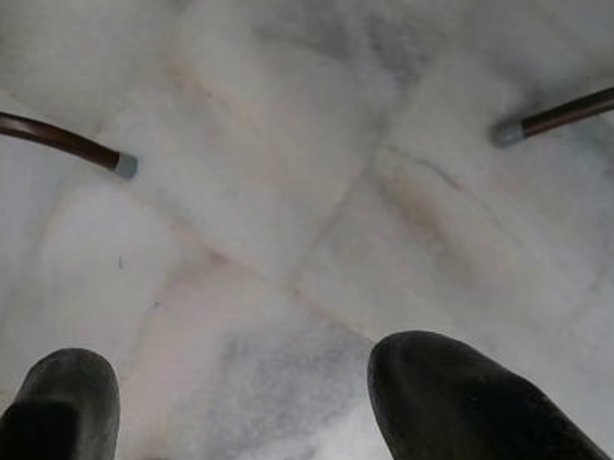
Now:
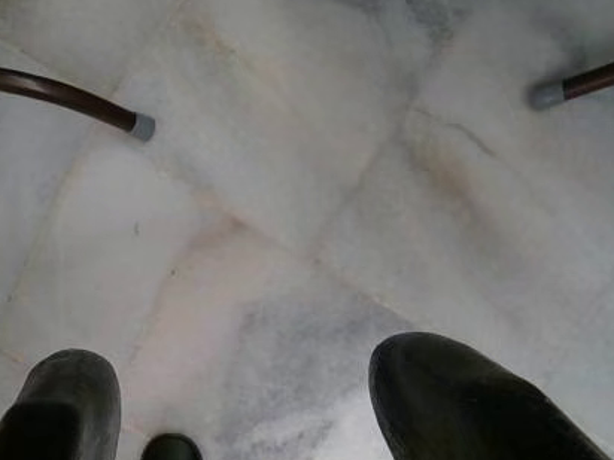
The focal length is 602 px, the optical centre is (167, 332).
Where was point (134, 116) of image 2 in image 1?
[117, 155]
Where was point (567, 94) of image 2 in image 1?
[526, 132]
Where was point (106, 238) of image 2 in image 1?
[91, 272]
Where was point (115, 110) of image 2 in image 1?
[99, 150]
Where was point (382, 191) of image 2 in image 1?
[356, 224]
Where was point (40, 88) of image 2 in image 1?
[28, 129]
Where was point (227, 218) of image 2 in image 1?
[208, 251]
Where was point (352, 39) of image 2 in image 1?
[324, 82]
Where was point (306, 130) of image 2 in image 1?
[282, 167]
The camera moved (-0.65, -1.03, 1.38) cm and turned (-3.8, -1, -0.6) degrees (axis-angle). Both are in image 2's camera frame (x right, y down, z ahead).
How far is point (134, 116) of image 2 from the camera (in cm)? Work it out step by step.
Match in image 1: (117, 155)
Lens distortion: small
Corrected for the turn = (117, 155) rotated by (3.8, 1, 0.6) degrees = (129, 110)
Shift in y = 110 - 116 = -6 px, too small to triangulate
Depth by eye: about 62.6 cm
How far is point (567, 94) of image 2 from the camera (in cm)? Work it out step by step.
Match in image 1: (526, 132)
Lens distortion: small
Corrected for the turn = (526, 132) rotated by (3.8, 1, 0.6) degrees = (552, 88)
Shift in x = 552 - 567 = -15 px
Pixels from centre = 552 - 167 = 385 px
Depth = (focal length * move right - pixels from centre * move ahead) / shift = (602 * (-0.65) - 385 * 1.38) / (-15) = (-391.3 - 531.3) / (-15) = -922.6 / (-15) = 61.5 cm
